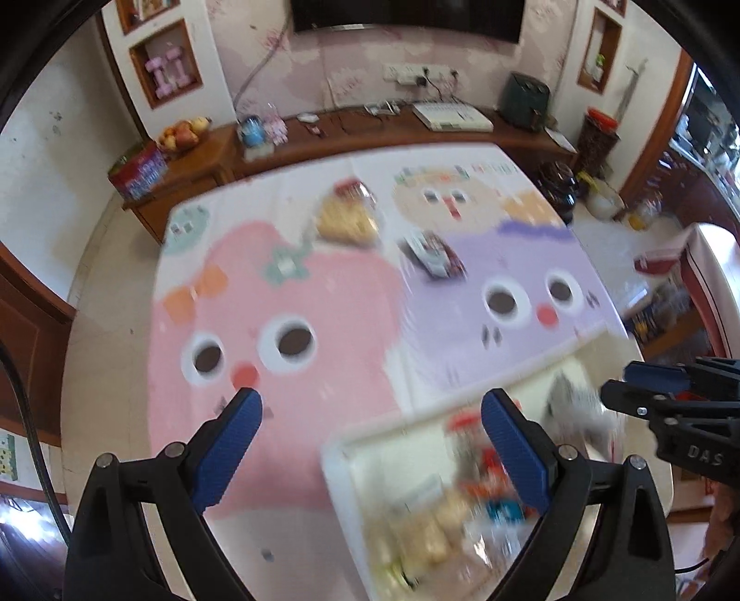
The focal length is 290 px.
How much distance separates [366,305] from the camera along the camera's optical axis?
1.056 ft

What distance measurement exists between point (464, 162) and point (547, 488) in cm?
52.4

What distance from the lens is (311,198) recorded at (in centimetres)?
40.8

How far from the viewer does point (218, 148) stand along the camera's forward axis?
34.29 inches

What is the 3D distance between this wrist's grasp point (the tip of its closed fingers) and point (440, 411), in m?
0.092

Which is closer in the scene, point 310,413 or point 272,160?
point 310,413

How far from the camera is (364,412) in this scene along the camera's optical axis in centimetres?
27.0

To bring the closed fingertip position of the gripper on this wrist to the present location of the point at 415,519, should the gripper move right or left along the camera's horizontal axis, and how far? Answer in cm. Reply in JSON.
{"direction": "right", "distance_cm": 3.9}

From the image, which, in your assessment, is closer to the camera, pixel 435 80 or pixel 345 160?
pixel 345 160

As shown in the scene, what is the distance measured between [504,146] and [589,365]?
1.227 meters

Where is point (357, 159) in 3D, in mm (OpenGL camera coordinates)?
(-18, 272, -451)

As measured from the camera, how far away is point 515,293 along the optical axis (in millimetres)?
323

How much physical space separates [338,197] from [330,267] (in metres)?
0.099

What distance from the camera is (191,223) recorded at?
0.405 metres

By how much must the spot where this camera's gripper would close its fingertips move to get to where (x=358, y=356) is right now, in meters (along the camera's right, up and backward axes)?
(-0.010, -0.010, -0.165)

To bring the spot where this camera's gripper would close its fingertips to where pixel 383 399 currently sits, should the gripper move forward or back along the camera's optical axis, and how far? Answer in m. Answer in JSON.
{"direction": "forward", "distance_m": 0.145}

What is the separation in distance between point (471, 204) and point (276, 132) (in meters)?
1.035

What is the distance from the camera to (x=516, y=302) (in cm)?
31.8

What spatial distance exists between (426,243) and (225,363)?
28.0cm

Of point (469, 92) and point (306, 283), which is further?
point (469, 92)

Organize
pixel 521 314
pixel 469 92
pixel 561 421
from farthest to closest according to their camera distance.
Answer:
pixel 469 92 > pixel 521 314 > pixel 561 421

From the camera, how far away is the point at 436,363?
289mm

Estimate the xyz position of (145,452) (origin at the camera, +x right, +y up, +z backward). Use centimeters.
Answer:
(-92.5, -57.9, -80.3)

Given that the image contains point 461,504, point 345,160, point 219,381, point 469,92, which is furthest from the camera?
point 469,92

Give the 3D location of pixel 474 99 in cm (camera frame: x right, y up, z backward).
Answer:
(59.0, 118.6, -116.6)

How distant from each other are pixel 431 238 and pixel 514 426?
30.5cm

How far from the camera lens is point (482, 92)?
1123 millimetres
